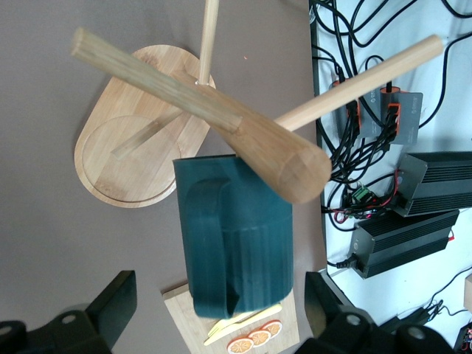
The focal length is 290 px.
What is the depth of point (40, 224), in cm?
36.8
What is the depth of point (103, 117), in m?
0.333
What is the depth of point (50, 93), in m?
0.310
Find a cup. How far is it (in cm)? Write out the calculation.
Position in the image: (234, 220)
Opposite edges: (229, 155), (247, 310)
Size in the image = sqrt((247 - 229)^2 + (310 - 155)^2) = 156 px
Physical size: about 9.5 cm
Depth = focal length * physical size / size in the image = 290 * 9.5 / 156 = 17.7 cm
